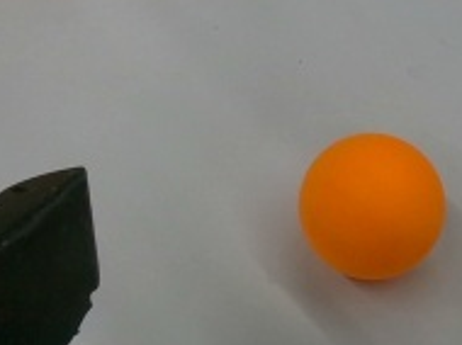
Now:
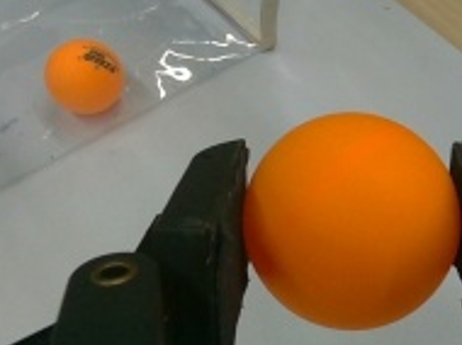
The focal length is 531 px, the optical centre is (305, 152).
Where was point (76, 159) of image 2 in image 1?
out of view
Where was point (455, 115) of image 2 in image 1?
out of view
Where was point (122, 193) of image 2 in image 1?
[53, 37]
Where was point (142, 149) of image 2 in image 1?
out of view
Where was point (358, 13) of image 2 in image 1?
out of view
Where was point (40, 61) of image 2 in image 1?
out of view
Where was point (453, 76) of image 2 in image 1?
out of view
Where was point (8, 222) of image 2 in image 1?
out of view
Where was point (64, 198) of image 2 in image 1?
out of view
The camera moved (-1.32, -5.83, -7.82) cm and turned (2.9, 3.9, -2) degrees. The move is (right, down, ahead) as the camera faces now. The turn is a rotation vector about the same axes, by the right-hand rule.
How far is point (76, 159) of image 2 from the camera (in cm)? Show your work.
In image 1: out of view, so can't triangulate
Estimated depth: about 28.0 cm
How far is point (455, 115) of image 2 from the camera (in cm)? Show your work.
In image 1: out of view, so can't triangulate
Estimated depth: about 33.2 cm
